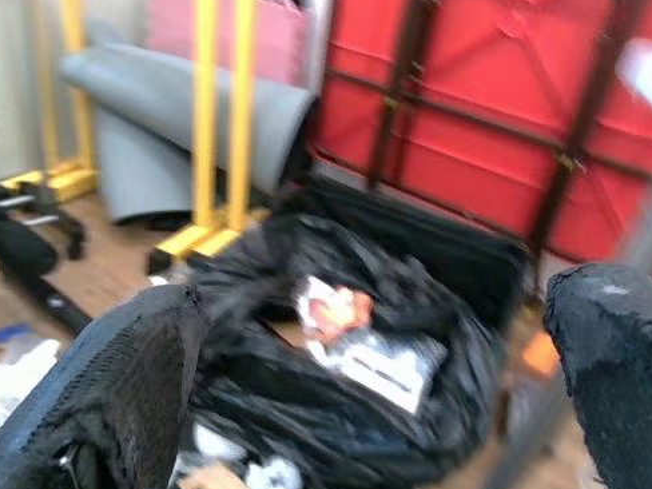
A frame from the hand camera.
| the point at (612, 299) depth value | 8.3 cm. |
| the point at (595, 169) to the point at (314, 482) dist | 75.5 cm. |
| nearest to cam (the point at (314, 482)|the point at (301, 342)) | The point at (314, 482). |
